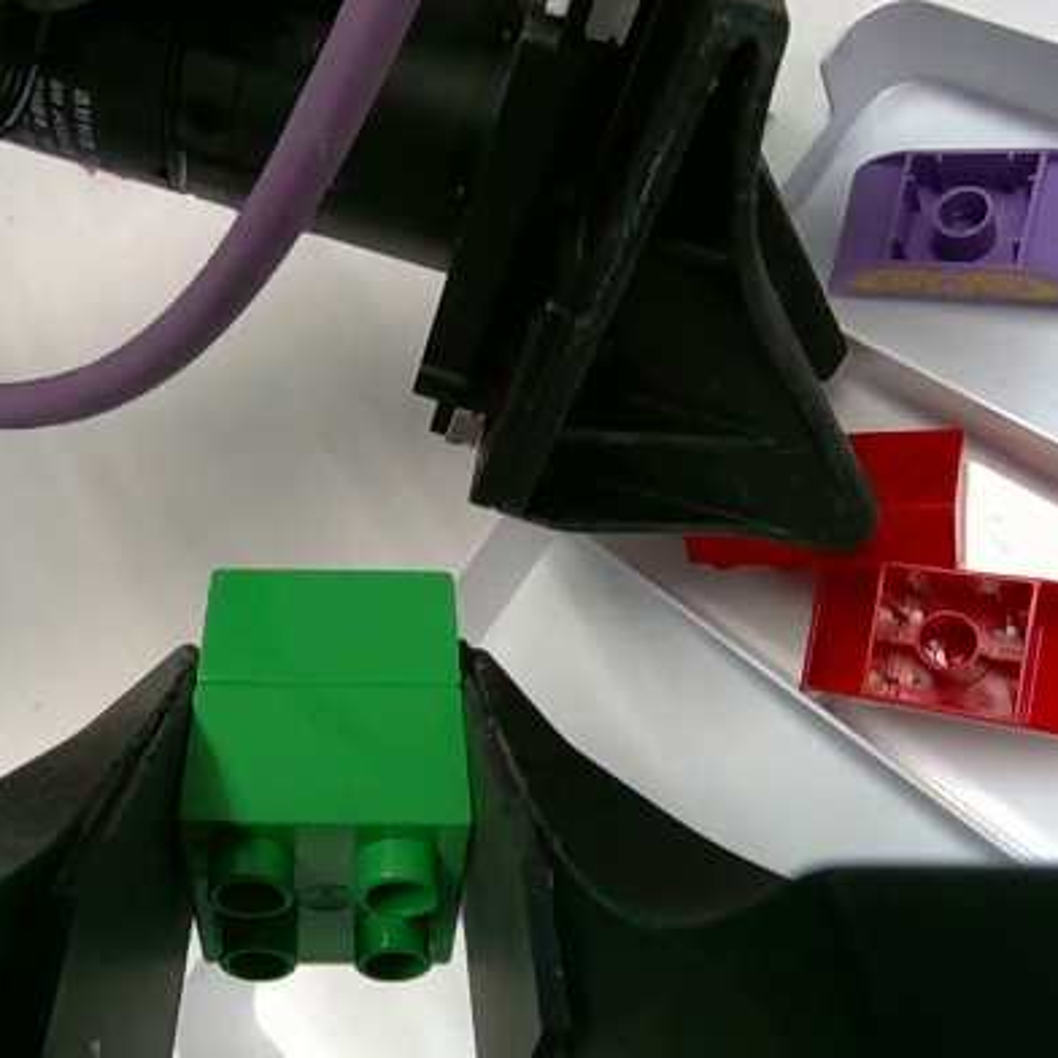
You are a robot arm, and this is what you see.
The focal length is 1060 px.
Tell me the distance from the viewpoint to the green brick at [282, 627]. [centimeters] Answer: Around 13.2 centimeters.
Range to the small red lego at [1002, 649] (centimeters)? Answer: Close to 22.5 centimeters.
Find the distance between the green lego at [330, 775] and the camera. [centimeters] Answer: The green lego at [330, 775] sits about 12.0 centimeters away.
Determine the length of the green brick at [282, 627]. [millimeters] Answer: Looks like 31 millimeters.
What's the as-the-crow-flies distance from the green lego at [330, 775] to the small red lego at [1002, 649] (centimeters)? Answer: Roughly 17.4 centimeters.
